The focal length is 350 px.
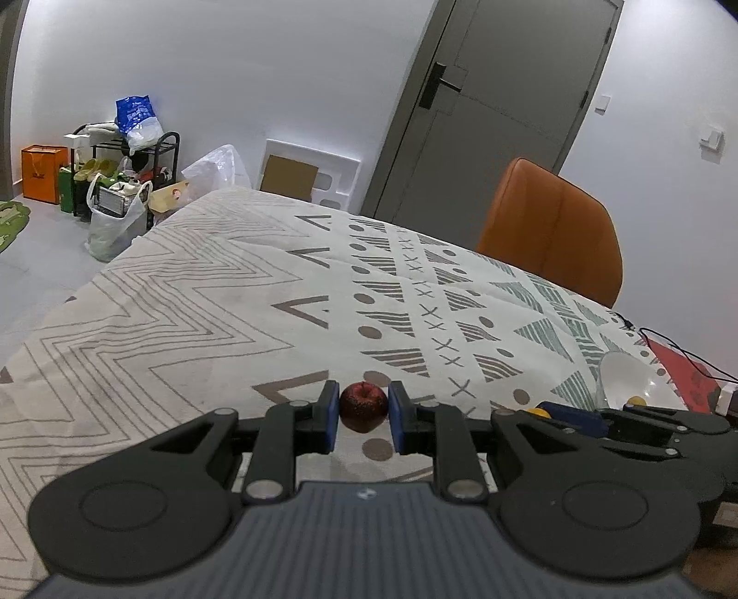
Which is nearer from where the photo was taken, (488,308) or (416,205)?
(488,308)

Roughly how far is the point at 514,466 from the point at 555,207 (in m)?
0.804

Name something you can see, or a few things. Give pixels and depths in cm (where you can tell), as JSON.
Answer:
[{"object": "rack", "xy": [156, 159], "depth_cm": 126.4}, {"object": "black cable", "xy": [678, 350]}, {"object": "small dark red apple", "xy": [363, 406], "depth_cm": 12.9}, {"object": "patterned tablecloth", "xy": [207, 300], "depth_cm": 23.0}]

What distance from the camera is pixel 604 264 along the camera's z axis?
0.724 metres

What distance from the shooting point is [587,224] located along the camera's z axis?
2.354 feet

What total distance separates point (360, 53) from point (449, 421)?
1.599 m

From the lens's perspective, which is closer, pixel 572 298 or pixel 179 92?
pixel 572 298

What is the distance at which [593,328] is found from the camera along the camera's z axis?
0.406 meters

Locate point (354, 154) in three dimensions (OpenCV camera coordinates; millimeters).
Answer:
(-53, -713, 1490)

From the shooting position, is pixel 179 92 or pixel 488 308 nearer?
pixel 488 308

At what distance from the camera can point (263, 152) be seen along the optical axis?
1.468 m

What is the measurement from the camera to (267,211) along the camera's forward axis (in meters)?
0.376

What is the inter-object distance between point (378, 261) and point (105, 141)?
1796mm

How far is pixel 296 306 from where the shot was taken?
0.838ft

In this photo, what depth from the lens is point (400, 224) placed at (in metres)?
1.691

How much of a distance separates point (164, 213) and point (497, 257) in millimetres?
1395

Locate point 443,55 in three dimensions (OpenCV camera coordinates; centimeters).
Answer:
(34.3, -112.5, 119.6)

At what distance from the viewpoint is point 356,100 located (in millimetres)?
1338
